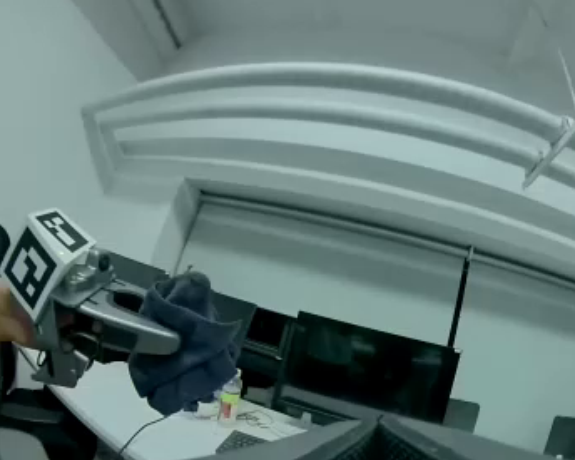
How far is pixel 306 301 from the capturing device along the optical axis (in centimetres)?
134.4

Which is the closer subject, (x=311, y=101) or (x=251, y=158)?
(x=311, y=101)

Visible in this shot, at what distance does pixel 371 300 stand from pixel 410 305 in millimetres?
207

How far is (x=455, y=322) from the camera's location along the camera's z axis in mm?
1025

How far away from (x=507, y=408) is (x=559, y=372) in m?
0.39

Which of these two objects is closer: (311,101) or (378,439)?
(378,439)

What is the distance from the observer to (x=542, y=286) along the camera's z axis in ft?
2.93

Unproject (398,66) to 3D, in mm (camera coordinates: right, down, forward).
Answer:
(544, -968, 1292)

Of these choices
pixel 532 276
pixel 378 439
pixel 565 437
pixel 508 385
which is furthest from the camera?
pixel 532 276

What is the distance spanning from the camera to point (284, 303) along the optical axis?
1383 mm

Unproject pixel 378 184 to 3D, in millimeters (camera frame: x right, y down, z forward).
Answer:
(451, -247, 1267)

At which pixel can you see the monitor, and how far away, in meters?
[366, 363], 0.753 meters

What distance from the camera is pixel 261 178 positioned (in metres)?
1.49

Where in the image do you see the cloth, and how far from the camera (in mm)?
(184, 337), 249 mm

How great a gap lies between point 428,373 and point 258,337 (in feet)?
3.52

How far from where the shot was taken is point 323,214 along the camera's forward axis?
147.4 centimetres

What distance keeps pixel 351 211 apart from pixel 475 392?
1.17 meters

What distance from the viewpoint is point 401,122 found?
37.15 inches

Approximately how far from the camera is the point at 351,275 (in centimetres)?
131.4
